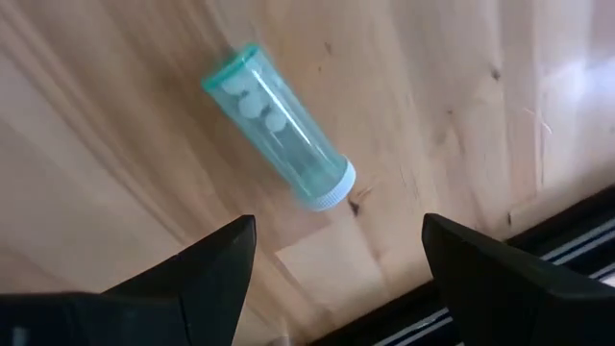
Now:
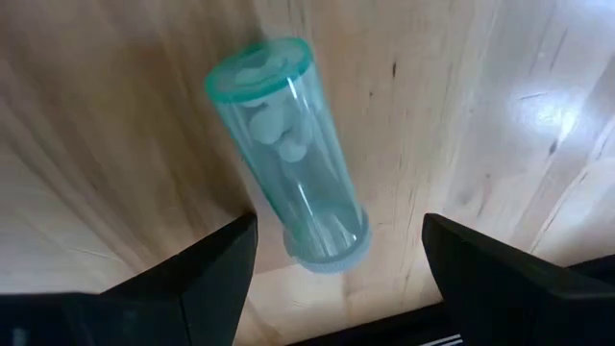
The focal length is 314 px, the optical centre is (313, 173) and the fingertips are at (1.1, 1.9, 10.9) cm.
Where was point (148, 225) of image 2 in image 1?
[195, 211]
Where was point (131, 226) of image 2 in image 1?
[184, 210]
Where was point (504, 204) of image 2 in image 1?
[481, 135]
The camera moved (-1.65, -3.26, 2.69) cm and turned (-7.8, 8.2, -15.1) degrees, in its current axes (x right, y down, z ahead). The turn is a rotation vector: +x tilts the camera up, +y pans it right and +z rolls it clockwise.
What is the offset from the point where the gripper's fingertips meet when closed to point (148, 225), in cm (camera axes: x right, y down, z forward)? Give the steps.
In image 1: (195, 211)
Lens distortion: small
Without the rotation = (195, 211) rotated by (7.8, -8.2, 15.1) degrees = (140, 129)
Disparity in y = 129 - 225 = -96 px
Pixels from centre = 129 - 173 = -44 px
Depth = (focal length * move down - pixels from centre * move ahead) / disparity = (314 * (-3.26) - (-44) * 2.69) / (-96) = (-1023.64 - (-118.36)) / (-96) = -905.28 / (-96) = 9.4 cm
Right of the camera = (x - centre x) * depth / focal length = (148 - 313) * 9.4 / 314 = -4.9 cm
Down from the camera = (y - centre y) * depth / focal length = (225 - 173) * 9.4 / 314 = 1.6 cm
Offset = (right, down, depth) - fingertips = (-4.9, 1.6, 9.4) - (1.1, 1.9, 10.9) = (-6.0, -0.3, -1.5) cm
Between the fingers? no
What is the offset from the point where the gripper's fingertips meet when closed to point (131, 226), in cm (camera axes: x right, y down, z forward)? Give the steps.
In image 1: (184, 210)
Lens distortion: small
Without the rotation = (184, 210) rotated by (7.8, -8.2, 15.1) degrees = (128, 125)
Disparity in y = 125 - 226 = -101 px
Pixels from centre = 125 - 173 = -48 px
Depth = (focal length * move down - pixels from centre * move ahead) / disparity = (314 * (-3.26) - (-48) * 2.69) / (-101) = (-1023.64 - (-129.12)) / (-101) = -894.52 / (-101) = 8.9 cm
Right of the camera = (x - centre x) * depth / focal length = (131 - 313) * 8.9 / 314 = -5.2 cm
Down from the camera = (y - centre y) * depth / focal length = (226 - 173) * 8.9 / 314 = 1.5 cm
Offset = (right, down, depth) - fingertips = (-5.2, 1.5, 8.9) - (1.1, 1.9, 10.9) = (-6.3, -0.4, -2.0) cm
Between the fingers? no
